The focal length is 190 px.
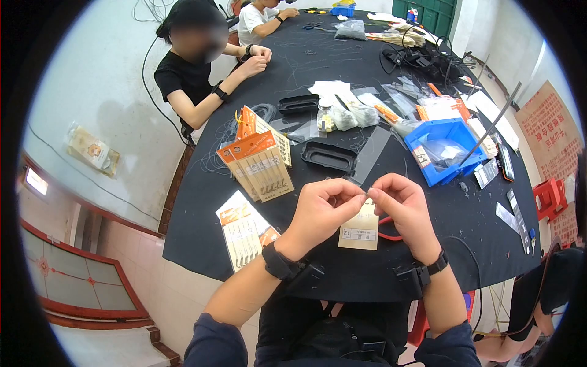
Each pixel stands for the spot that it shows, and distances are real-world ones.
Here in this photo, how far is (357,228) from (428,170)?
19.5cm

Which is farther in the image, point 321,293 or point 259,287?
point 321,293

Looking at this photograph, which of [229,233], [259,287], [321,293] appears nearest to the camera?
[259,287]

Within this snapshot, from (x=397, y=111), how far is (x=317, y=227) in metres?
0.40

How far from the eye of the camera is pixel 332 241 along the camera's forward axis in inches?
12.60

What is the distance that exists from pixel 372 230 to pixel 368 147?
7.53 inches

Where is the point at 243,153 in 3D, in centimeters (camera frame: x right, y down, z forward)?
(-9.7, -6.8, 28.5)

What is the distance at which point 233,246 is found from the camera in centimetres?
34.1

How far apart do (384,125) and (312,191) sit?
0.986 ft

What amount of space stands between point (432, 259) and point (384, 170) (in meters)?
0.21

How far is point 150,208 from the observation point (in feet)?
3.04

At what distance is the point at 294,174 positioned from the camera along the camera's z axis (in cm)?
38.9

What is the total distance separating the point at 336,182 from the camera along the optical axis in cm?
25.1

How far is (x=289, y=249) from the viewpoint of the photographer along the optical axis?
0.25 meters

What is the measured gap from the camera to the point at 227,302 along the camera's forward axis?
25.2 centimetres

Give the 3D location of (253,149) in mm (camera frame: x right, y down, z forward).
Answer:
(-81, -73, 286)

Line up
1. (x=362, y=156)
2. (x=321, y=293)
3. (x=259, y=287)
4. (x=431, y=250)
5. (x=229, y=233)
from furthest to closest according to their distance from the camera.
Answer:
(x=362, y=156) → (x=229, y=233) → (x=321, y=293) → (x=259, y=287) → (x=431, y=250)

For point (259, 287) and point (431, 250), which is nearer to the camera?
point (431, 250)

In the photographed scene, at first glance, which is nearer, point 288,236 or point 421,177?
point 288,236

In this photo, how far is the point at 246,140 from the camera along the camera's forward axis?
0.881ft

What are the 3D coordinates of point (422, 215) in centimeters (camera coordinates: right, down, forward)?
(16.6, 2.8, 22.6)

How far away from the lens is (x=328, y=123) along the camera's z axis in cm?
41.1

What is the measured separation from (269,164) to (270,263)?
0.17 meters
